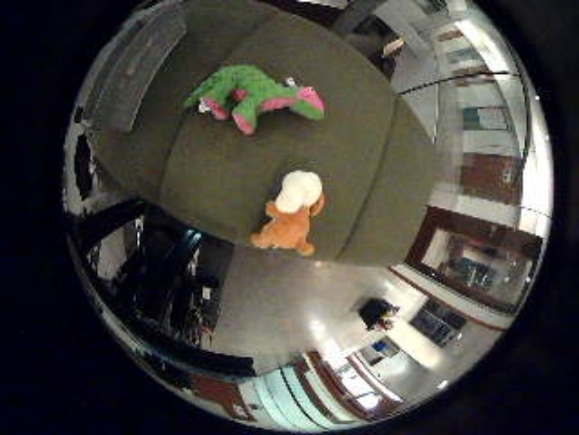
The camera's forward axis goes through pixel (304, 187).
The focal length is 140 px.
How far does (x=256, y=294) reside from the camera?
2.731 ft

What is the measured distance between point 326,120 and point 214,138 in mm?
278

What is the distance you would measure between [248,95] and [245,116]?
0.042 meters

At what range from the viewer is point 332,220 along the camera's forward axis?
39.2cm

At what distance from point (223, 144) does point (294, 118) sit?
17.2 centimetres

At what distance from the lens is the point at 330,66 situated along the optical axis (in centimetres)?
32.3

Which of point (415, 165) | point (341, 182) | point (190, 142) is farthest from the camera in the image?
point (415, 165)

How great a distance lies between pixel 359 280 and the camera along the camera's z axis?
118.4 cm

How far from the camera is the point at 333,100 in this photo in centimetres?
34.0

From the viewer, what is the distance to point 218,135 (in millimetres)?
257

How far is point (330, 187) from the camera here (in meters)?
0.371

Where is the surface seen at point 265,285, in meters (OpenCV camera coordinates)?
(-0.321, 0.747, 0.848)

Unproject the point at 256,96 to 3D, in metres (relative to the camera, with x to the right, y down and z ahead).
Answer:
(-0.091, -0.154, 0.203)

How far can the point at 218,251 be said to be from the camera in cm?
38.9

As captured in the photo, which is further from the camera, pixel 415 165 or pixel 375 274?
pixel 375 274

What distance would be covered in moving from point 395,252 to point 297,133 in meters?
0.711

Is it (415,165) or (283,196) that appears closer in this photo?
(283,196)

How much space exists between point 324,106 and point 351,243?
1.447ft

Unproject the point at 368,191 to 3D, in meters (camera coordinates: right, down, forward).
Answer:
(0.201, 0.020, 0.434)

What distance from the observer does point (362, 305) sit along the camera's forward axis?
1278 mm

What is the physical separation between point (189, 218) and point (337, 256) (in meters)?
0.461

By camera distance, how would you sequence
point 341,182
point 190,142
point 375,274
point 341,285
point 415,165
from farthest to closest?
point 375,274 > point 341,285 > point 415,165 > point 341,182 > point 190,142

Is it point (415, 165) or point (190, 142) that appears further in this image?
point (415, 165)
